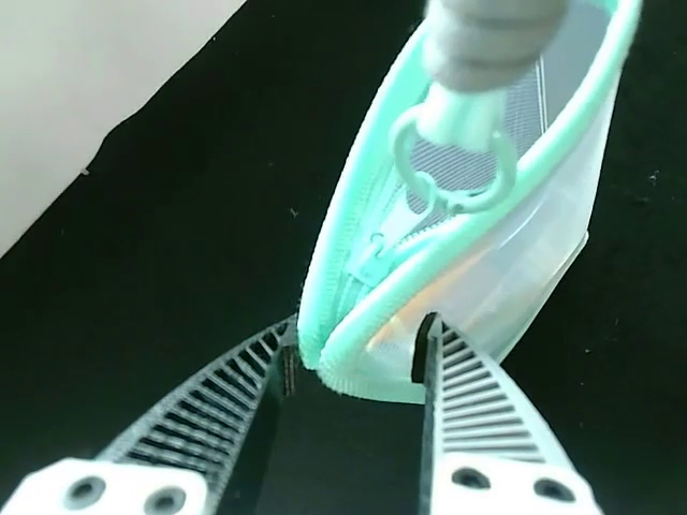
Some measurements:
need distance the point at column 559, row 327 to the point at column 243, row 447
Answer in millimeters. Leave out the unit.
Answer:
239
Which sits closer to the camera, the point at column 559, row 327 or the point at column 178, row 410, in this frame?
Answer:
point at column 178, row 410
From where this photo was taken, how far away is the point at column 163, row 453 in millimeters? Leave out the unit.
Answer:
86
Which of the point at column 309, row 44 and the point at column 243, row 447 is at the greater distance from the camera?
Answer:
point at column 309, row 44
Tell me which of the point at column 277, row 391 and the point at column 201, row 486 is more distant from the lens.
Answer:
point at column 277, row 391
